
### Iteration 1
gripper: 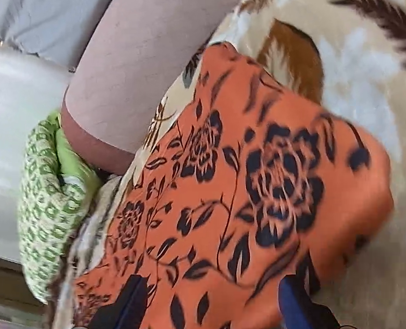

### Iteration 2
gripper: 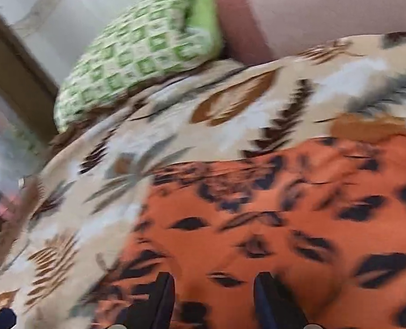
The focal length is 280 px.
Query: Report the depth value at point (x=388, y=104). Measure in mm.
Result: 246
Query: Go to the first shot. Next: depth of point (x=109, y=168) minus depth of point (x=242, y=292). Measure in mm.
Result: 452
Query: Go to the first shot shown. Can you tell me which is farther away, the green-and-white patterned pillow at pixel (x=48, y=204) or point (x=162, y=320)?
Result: green-and-white patterned pillow at pixel (x=48, y=204)
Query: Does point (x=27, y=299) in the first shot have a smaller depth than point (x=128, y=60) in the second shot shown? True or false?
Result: False
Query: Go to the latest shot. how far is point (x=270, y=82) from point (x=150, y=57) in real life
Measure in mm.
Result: 245
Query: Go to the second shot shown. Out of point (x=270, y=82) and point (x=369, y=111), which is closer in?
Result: point (x=369, y=111)
